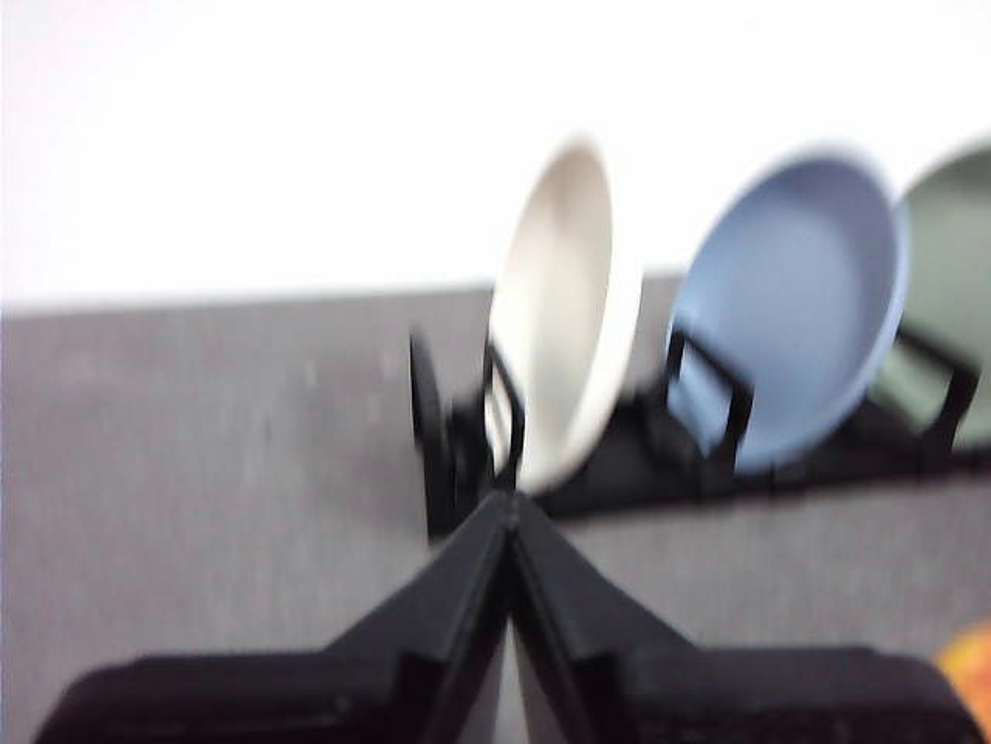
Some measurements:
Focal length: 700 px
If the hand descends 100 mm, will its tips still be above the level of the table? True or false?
true
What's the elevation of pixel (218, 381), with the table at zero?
0 mm
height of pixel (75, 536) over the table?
0 mm
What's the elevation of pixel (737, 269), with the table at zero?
94 mm
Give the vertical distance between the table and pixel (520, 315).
69 mm
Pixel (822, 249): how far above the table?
126 mm
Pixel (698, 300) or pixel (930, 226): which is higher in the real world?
pixel (930, 226)
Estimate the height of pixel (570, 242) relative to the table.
125 mm
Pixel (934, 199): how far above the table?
139 mm
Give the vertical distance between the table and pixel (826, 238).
133 mm
